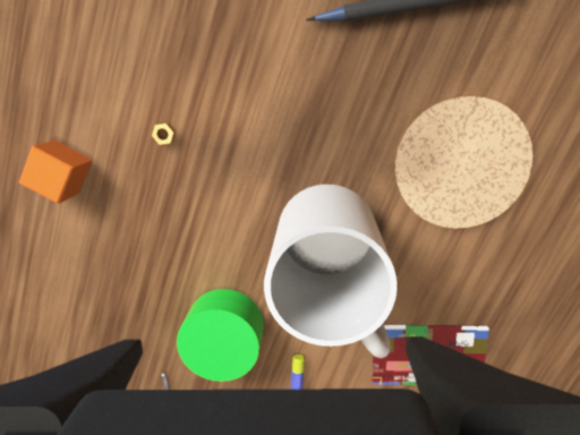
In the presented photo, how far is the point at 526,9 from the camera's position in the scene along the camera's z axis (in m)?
0.276

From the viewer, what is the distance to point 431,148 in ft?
0.988

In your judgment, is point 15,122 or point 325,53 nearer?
point 325,53

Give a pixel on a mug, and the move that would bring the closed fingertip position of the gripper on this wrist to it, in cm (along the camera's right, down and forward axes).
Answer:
(331,271), offset (3.6, -0.1, 19.0)

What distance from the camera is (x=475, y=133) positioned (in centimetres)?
29.6

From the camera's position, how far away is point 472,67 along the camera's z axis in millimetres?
288

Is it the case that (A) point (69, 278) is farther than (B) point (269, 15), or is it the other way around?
(A) point (69, 278)

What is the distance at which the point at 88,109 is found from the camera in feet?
1.019

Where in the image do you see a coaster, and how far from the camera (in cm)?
[463,161], 30.2 cm

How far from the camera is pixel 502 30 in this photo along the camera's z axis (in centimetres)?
28.0

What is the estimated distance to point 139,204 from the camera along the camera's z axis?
0.330 m

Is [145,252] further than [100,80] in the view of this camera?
Yes

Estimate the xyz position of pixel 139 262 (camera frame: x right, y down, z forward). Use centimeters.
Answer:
(-11.4, 3.4, 34.4)

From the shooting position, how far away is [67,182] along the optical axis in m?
0.299

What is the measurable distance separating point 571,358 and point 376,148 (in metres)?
0.224

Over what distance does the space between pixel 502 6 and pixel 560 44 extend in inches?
1.73

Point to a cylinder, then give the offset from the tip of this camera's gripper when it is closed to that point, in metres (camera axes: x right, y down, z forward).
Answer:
(221, 335), offset (-0.044, 0.044, 0.181)

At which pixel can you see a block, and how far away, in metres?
[54,171], 0.296 metres

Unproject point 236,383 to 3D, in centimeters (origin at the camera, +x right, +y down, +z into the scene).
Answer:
(-4.4, 13.6, 37.2)

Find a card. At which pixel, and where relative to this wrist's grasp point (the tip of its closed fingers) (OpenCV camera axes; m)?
(444, 334), offset (0.124, 0.050, 0.204)

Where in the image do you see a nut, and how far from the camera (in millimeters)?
(158, 135), 309 millimeters

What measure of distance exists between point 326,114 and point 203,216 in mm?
114

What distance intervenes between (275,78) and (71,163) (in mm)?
146
